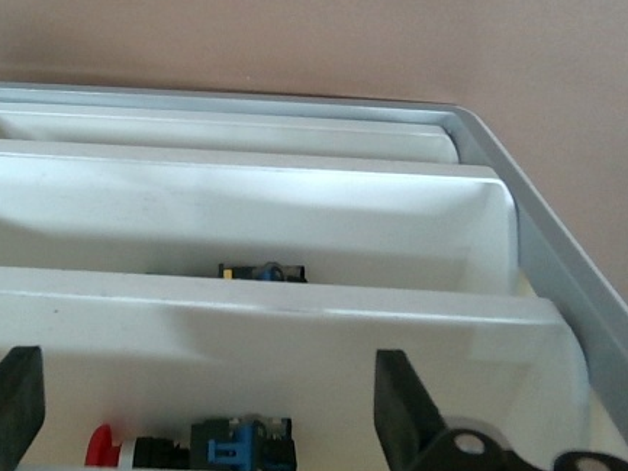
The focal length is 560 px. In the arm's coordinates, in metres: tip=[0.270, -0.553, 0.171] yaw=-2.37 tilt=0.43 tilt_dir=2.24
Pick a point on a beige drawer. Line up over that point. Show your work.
Beige drawer: pixel (199, 315)
Where the gripper would land: (210, 380)
Gap right in the picture ≈ -0.006 m
Gap up in the picture ≈ 0.006 m
Picture right, in the arm's axes = (cos(yaw), sin(yaw)) = (cos(-2.37), sin(-2.37)) = (-0.717, -0.697)
Picture up, in the arm's axes = (-sin(yaw), cos(yaw)) = (0.697, -0.717)
Move = gap right · picture right + gap up · picture up = -0.006 · (-0.717, -0.697) + 0.006 · (0.697, -0.717) = (0.008, 0.000) m
Goal = tip + move = (0.270, -0.553) + (0.008, 0.000) = (0.278, -0.553) m
Distance to move = √(0.008² + 0.000²) = 0.008 m
Lined up before moving (within 0.02 m)? 0.008 < 0.02, so yes
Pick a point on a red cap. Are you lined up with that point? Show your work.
Red cap: pixel (100, 448)
Where the gripper would land: (210, 380)
Gap right in the picture ≈ -0.047 m
Gap up in the picture ≈ -0.062 m
Picture right, in the arm's axes = (cos(yaw), sin(yaw)) = (cos(-2.37), sin(-2.37)) = (-0.717, -0.697)
Picture up, in the arm's axes = (-sin(yaw), cos(yaw)) = (0.697, -0.717)
Move = gap right · picture right + gap up · picture up = -0.047 · (-0.717, -0.697) + (-0.062) · (0.697, -0.717) = (-0.010, 0.077) m
Goal = tip + move = (0.270, -0.553) + (-0.010, 0.077) = (0.260, -0.476) m
Distance to move = √((-0.010)² + 0.077²) = 0.078 m
Lined up (within 0.02 m)? 0.078 ≥ 0.02, so no
